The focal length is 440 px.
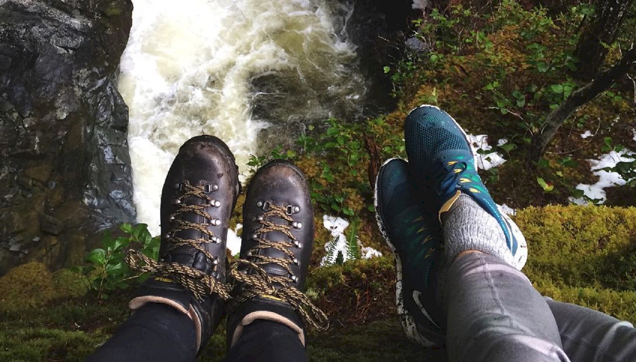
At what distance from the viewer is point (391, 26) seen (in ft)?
18.7

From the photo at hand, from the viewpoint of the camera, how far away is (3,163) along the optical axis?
4008 mm

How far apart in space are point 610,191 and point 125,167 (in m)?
4.69

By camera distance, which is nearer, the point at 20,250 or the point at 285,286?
the point at 285,286

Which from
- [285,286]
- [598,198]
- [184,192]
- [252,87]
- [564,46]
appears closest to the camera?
[285,286]

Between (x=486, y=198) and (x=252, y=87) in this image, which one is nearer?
(x=486, y=198)

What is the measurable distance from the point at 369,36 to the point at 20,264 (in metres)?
4.64

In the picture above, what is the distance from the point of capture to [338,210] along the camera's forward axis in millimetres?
3633

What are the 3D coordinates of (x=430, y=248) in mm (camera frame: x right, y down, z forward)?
(507, 304, 1990)

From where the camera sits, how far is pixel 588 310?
1.50 metres

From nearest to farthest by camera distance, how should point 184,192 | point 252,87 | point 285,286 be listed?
point 285,286 < point 184,192 < point 252,87

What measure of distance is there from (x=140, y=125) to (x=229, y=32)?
179 cm

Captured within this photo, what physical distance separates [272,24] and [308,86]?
1.27 meters

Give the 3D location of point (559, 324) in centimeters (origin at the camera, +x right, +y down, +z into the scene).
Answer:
(82, 48, 150)

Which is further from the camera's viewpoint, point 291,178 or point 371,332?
point 291,178

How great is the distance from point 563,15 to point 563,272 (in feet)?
11.3

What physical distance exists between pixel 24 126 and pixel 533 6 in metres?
5.57

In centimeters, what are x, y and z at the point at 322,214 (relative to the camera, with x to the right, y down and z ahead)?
(4, 28, 368)

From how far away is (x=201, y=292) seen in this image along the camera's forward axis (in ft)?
6.34

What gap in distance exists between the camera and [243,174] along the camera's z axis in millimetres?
4898

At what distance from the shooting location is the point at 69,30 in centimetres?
452

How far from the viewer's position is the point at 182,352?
1686 millimetres

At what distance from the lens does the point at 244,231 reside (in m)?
2.45
